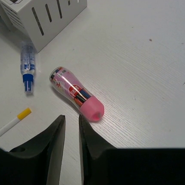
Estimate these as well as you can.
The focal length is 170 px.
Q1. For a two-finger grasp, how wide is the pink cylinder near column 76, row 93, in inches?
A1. Best guess: 1.5 in.

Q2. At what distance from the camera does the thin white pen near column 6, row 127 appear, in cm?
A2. Maybe 36.0 cm.

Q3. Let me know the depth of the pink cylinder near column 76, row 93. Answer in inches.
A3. It's 13.1 in away.

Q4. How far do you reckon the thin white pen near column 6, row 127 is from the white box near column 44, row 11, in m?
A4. Just about 0.256 m.

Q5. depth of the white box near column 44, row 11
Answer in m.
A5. It's 0.346 m away.

